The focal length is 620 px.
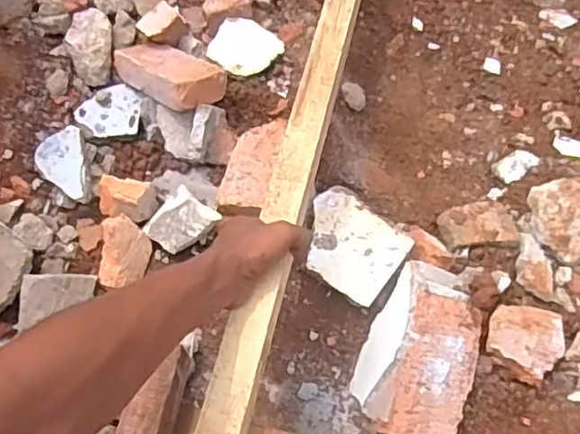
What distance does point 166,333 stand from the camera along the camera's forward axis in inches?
18.06

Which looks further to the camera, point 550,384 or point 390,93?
point 390,93

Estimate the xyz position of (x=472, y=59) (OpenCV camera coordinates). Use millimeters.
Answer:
(265, -234, 941)

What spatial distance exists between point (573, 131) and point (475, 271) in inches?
10.38

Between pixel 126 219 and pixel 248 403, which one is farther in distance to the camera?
pixel 126 219

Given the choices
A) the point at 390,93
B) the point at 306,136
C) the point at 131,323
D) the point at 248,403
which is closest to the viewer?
the point at 131,323

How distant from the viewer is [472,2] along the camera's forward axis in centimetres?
97.4

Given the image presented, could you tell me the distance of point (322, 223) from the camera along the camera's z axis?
779 millimetres

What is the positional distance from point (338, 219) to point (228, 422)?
1.039 feet

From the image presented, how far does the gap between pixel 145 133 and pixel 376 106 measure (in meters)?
0.328

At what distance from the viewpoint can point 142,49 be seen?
877mm

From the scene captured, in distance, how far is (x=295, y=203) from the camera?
0.646 m

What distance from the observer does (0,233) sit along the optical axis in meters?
0.784

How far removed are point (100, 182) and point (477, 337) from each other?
51.2 centimetres

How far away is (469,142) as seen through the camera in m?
0.876

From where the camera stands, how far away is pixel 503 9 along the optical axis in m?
0.980

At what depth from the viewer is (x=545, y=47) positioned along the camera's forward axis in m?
0.965

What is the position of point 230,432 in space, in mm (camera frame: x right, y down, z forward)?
(-52, 185, 536)

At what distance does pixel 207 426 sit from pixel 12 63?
0.602 metres

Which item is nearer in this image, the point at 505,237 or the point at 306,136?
the point at 306,136

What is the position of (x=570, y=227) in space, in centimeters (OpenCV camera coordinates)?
(33.3, 1.2, 79.0)

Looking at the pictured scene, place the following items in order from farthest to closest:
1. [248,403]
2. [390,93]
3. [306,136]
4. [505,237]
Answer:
[390,93], [505,237], [306,136], [248,403]

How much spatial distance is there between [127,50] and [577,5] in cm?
68.9
